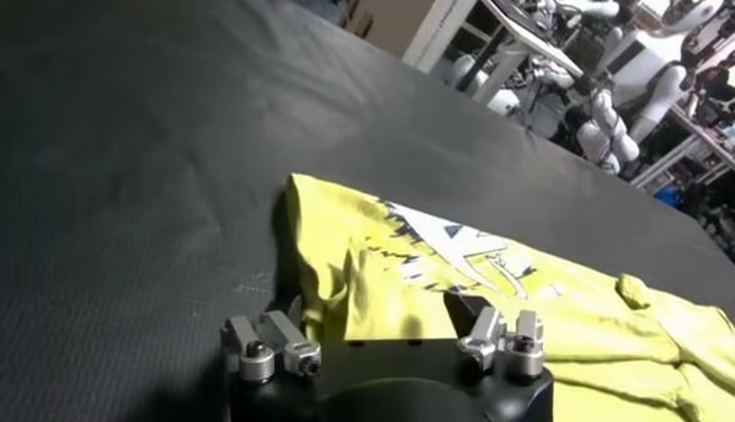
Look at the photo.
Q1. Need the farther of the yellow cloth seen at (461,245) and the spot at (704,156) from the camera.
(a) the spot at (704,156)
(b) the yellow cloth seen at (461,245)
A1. (a)

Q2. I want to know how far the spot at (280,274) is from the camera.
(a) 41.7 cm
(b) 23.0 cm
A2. (b)

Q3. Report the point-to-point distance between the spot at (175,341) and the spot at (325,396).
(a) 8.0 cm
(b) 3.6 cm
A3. (a)

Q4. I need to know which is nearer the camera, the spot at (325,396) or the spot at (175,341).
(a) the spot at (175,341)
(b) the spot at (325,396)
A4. (b)

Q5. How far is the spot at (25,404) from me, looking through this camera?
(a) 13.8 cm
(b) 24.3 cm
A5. (a)

